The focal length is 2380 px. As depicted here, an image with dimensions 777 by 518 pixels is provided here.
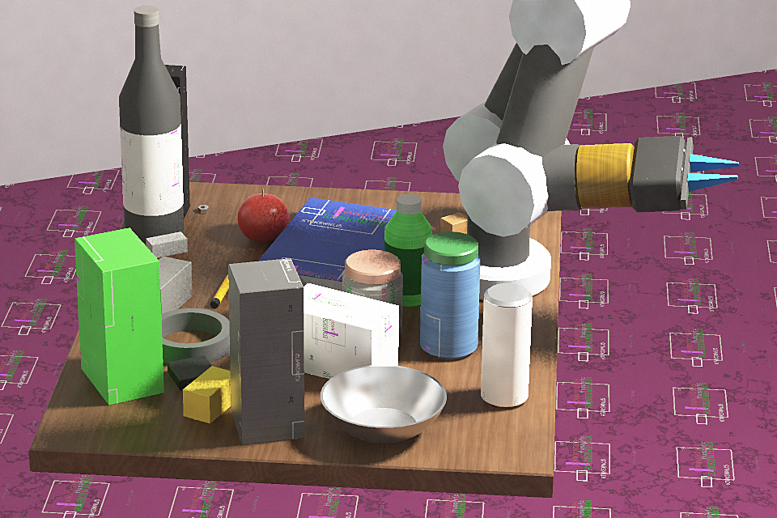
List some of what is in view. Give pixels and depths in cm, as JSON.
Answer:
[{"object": "pen", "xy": [220, 294], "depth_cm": 287.5}, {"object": "block", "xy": [167, 244], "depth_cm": 298.2}]

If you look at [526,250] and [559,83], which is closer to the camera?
[559,83]

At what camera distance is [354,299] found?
8.915ft

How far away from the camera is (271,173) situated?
17.775ft

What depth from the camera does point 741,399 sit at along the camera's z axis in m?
4.519

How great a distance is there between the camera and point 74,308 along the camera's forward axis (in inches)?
189.71

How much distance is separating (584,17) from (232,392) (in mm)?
574

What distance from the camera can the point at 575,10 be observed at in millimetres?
2668

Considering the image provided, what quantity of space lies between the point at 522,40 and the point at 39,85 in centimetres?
272.0

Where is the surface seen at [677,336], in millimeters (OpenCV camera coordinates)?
(574, 154, 4742)

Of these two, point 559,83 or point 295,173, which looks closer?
point 559,83

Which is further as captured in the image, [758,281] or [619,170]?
[758,281]

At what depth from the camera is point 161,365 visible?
2.662 metres

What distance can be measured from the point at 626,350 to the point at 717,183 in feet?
6.627

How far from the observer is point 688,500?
4197mm

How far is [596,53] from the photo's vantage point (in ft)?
19.023

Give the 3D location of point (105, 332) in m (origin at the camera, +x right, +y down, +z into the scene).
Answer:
(-0.310, 0.080, 2.611)

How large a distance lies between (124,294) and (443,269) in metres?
0.365
